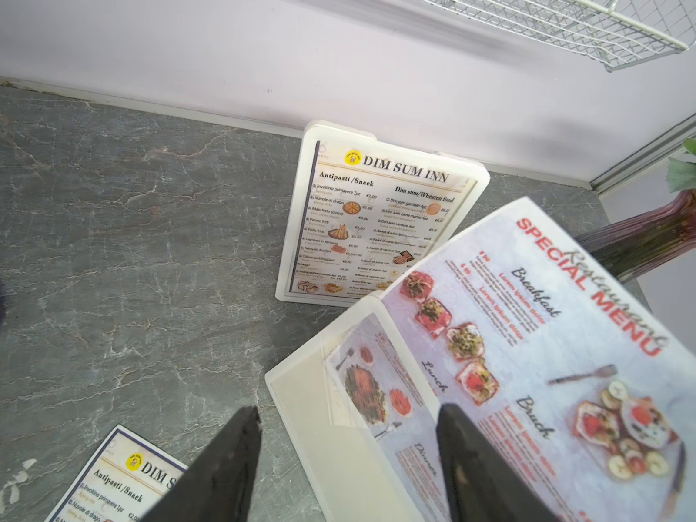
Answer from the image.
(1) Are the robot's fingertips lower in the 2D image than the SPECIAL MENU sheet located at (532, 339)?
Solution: yes
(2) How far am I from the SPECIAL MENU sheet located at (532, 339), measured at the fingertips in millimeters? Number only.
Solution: 116
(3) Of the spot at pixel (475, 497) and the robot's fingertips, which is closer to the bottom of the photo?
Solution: the spot at pixel (475, 497)
